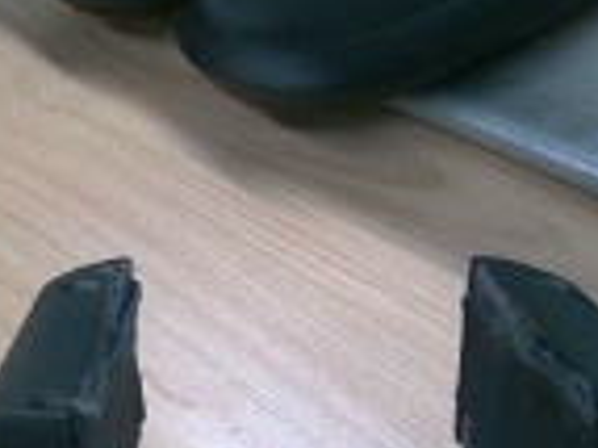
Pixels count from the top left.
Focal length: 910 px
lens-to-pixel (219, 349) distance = 22.8 cm
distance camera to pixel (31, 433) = 7.0 cm
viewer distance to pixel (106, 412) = 7.6 cm
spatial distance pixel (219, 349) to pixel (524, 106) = 11.0 cm
